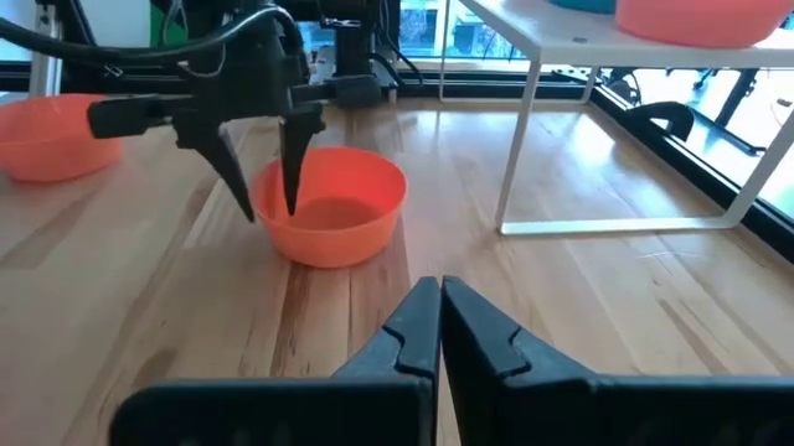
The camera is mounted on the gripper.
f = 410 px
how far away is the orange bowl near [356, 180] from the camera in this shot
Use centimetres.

35.7cm

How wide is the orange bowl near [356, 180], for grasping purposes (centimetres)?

11.0cm

